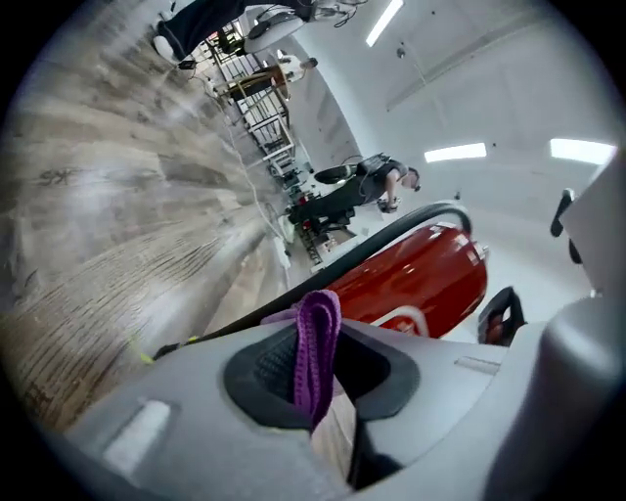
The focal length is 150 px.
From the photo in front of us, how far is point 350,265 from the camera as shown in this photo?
0.120 metres

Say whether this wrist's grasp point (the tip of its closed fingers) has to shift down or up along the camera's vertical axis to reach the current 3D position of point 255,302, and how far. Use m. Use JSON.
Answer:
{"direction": "down", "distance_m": 0.124}

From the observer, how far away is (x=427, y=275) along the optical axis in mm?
114

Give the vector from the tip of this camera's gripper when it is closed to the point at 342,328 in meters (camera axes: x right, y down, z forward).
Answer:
(0.010, 0.001, -0.021)

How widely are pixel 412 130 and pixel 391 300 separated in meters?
4.054

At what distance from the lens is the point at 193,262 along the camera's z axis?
260 millimetres

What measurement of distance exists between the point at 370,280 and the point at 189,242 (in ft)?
1.180

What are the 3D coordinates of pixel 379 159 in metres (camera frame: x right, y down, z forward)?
(0.643, -0.882, 1.301)

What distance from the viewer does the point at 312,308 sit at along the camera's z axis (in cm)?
9.4

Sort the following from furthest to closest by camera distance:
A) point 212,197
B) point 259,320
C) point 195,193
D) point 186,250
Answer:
point 212,197, point 195,193, point 186,250, point 259,320

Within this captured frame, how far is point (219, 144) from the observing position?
0.671 metres

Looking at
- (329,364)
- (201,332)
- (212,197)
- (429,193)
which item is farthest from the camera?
(429,193)

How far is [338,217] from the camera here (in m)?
2.437

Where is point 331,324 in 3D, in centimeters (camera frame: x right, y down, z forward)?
(1.0, 5.2, 9.0)

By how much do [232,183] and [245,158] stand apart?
0.775 meters

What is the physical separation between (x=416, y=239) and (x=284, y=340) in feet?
0.533

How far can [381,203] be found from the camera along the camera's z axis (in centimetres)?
153.6

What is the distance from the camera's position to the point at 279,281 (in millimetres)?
705

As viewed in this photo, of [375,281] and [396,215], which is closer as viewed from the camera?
[375,281]

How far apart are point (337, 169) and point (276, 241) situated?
88.8cm

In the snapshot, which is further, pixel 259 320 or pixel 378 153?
pixel 378 153

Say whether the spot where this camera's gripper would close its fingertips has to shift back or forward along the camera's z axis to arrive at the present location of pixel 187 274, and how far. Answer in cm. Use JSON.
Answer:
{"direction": "forward", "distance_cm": 12.3}

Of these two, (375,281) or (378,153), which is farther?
(378,153)

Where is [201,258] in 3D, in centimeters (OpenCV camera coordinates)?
(-26.1, 2.9, 28.8)

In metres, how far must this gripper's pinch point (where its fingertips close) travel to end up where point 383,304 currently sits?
0.051

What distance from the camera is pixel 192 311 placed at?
207mm

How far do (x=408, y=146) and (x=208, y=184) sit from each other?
408.1 centimetres
